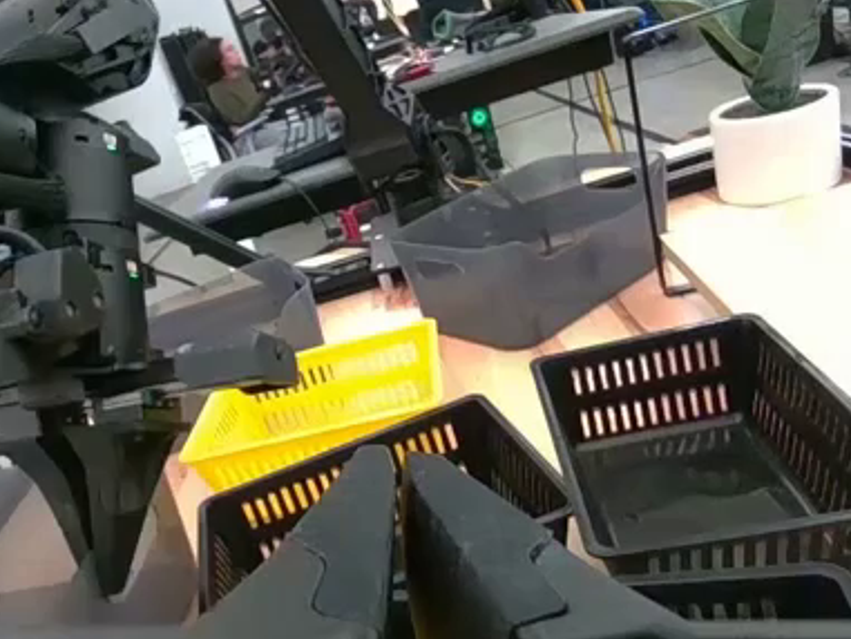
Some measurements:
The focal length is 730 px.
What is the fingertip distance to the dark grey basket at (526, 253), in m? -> ~0.423m
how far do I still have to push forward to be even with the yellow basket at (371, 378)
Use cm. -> ~35.8cm
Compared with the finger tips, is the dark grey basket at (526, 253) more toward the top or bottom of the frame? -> top
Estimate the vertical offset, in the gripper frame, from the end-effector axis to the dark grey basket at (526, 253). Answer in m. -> down: 0.061m
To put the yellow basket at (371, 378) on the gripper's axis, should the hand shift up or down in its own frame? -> down
